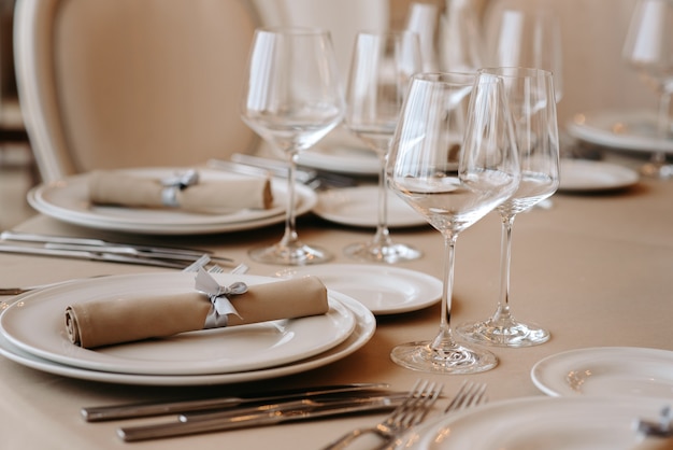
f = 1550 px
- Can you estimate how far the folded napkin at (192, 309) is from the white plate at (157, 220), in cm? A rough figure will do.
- 39 centimetres
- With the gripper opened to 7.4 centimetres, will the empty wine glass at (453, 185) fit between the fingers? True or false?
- False
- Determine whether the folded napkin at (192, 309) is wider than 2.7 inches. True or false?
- False
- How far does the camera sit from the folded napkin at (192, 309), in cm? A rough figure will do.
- 120 centimetres
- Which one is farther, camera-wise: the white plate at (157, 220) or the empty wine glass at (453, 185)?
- The white plate
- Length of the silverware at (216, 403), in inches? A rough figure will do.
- 8 inches
